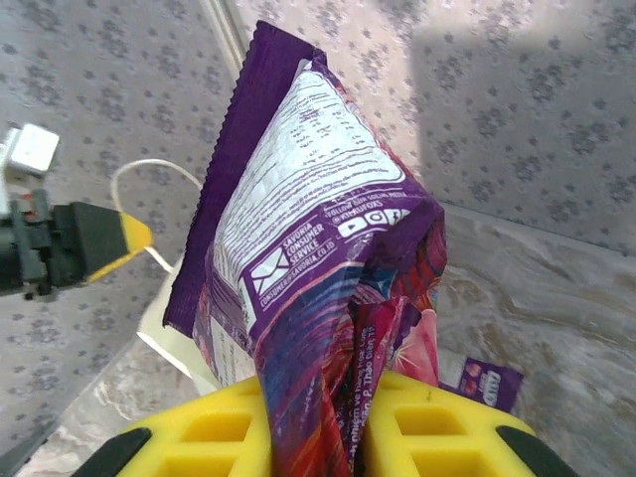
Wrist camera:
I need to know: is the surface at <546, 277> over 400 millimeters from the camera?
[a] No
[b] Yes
b
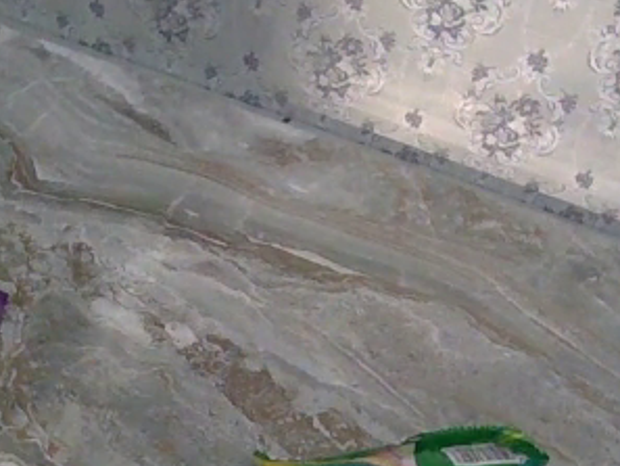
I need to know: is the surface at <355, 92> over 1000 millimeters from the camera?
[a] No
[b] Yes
a
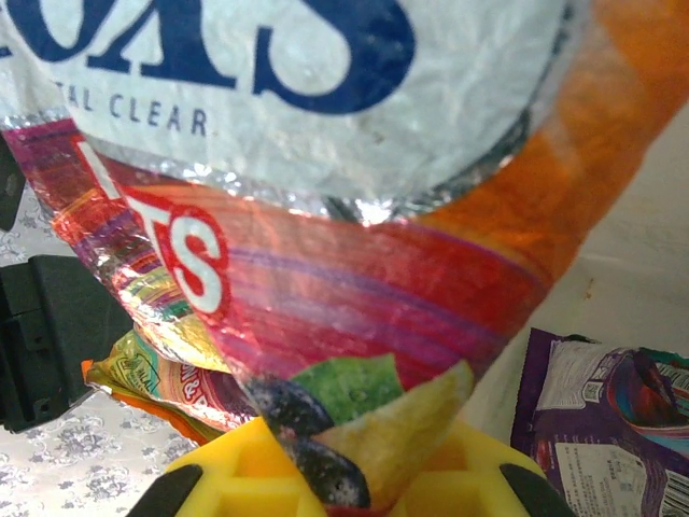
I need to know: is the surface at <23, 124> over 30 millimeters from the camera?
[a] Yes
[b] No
a
